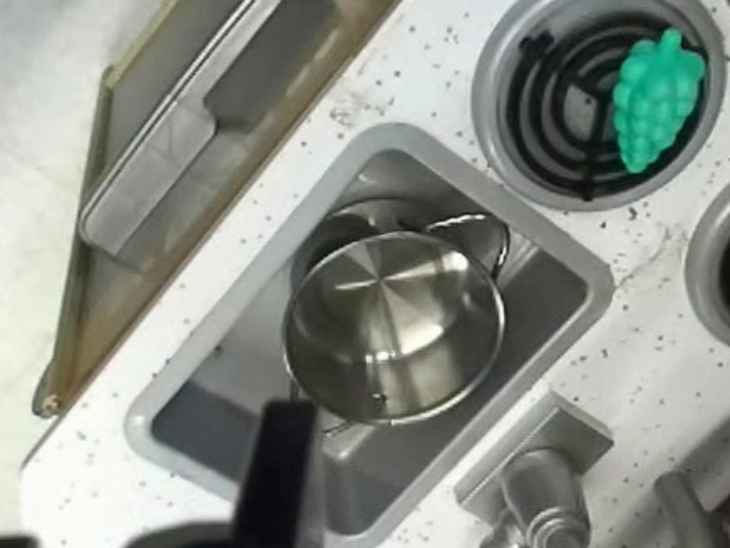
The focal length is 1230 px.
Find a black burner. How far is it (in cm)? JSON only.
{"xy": [550, 104], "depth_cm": 63.2}
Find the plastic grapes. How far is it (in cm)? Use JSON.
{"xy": [655, 99], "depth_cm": 63.3}
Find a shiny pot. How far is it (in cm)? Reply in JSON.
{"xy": [392, 329], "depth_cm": 72.0}
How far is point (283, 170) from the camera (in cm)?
63.5
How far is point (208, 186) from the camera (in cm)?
70.6
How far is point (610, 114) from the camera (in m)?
0.64
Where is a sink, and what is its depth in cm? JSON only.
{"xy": [215, 396], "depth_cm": 72.2}
